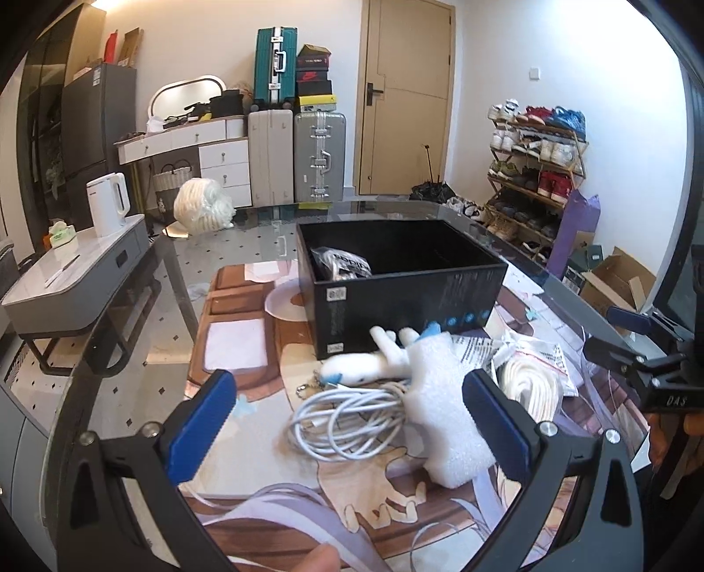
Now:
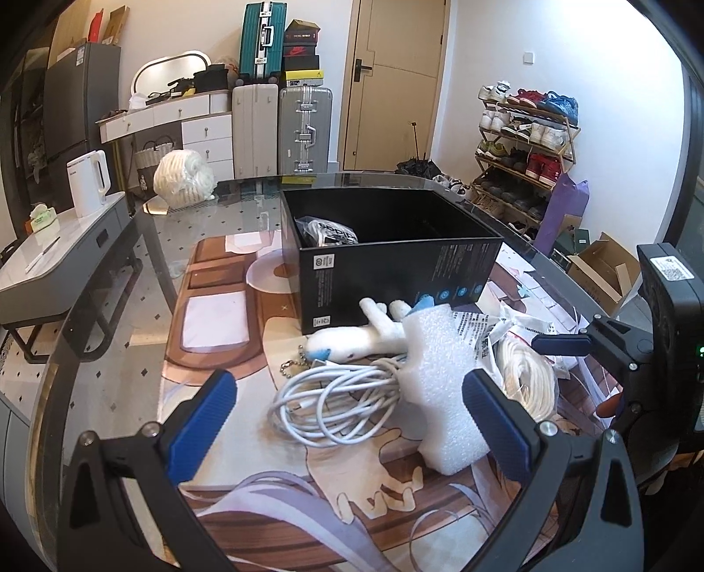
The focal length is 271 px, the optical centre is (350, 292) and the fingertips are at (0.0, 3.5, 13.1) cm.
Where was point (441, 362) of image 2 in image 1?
[442, 385]
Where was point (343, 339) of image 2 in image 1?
[354, 365]
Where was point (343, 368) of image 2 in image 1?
[353, 391]
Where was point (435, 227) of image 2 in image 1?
[445, 256]
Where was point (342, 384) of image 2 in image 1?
[352, 405]
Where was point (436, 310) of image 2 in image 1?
[438, 337]
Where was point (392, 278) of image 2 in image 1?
[402, 307]
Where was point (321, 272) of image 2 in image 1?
[334, 304]
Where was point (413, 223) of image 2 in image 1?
[424, 252]
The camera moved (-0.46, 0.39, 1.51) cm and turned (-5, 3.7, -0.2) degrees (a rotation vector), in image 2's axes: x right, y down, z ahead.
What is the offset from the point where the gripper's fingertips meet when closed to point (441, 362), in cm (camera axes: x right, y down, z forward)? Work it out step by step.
In image 1: (442, 385)
Lens distortion: too large to triangulate
Estimated depth ≈ 12.7 cm
Right of the camera ≈ 4.6 cm
Down from the camera ≈ 3.5 cm
From the fingertips = (right, down, depth) − fingertips = (4.6, 3.5, 12.7) − (0.0, 3.5, 13.1) = (4.6, 0.0, -0.4) cm
Between the fingers? maybe
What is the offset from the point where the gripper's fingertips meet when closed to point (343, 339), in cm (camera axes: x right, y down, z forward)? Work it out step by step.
In image 1: (354, 365)
Lens distortion: small
With the camera's turn undone = (354, 365) rotated by (5, -3.7, 0.2) degrees = (336, 340)
Parallax in x = 336 − 343 = -7 px, too small to triangulate
Estimated depth ≈ 16.3 cm
Right of the camera = (x − centre x) × depth / focal length = (343 − 350) × 16.3 / 271 = -0.4 cm
Down from the camera = (y − centre y) × depth / focal length = (339 − 292) × 16.3 / 271 = 2.8 cm
From the fingertips = (right, down, depth) − fingertips = (-0.4, 2.8, 16.3) − (0.0, 3.5, 13.1) = (-0.4, -0.7, 3.2) cm
Between the fingers? no
